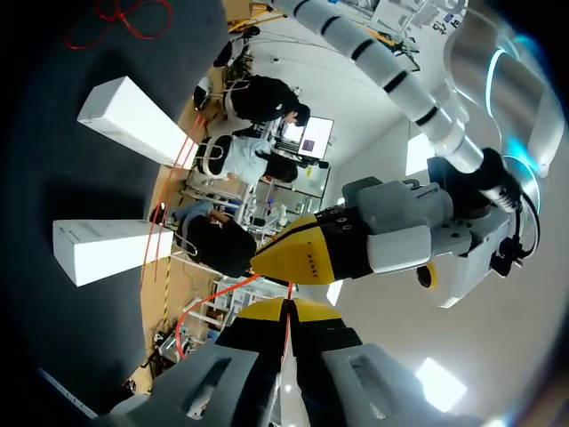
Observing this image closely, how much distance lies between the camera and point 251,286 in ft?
15.196

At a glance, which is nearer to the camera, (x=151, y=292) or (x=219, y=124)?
(x=151, y=292)

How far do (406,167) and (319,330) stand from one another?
110.46 inches

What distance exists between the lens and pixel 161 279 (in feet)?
5.549

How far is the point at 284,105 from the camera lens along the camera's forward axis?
1.366m

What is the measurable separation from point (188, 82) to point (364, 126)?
3683 mm

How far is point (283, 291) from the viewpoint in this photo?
4838 mm

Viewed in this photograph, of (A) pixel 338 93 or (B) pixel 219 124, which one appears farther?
(A) pixel 338 93

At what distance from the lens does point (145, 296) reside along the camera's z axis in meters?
1.368

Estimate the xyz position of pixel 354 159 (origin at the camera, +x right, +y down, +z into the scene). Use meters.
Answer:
(1.790, -1.587, 4.780)

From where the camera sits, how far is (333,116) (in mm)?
3274

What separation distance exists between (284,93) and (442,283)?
1625 millimetres

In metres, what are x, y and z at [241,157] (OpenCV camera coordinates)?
(-0.331, -0.418, 1.224)

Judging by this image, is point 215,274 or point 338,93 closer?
point 338,93

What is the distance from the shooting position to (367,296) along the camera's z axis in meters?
2.370

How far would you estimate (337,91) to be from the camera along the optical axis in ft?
8.042

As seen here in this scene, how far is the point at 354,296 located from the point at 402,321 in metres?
1.268

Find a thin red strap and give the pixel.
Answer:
[209,298]
